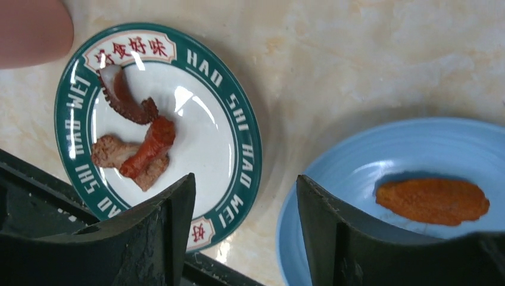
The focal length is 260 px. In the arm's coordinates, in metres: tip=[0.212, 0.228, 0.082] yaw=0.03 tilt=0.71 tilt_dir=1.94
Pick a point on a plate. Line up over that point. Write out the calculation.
Plate: pixel (175, 72)
Going straight down, the gripper lands at: (263, 159)
Offset right in the image ≈ -0.078 m
Offset up in the image ≈ 0.064 m
Image right, in the arm's axes = (cos(yaw), sin(yaw)) = (cos(0.03), sin(0.03)) = (1.000, 0.030)
Image up, in the arm's axes = (-sin(yaw), cos(yaw)) = (-0.030, 1.000)
Move = offset right × image right + offset up × image up = -0.078 × (1.000, 0.030) + 0.064 × (-0.030, 1.000) = (-0.080, 0.062) m
Goal = tip + move = (0.212, 0.228) + (-0.080, 0.062) = (0.132, 0.290) m
Distance to move = √((-0.080)² + 0.062²) = 0.101 m
Already lined up (within 0.02 m)? 0.101 ≥ 0.02, so no
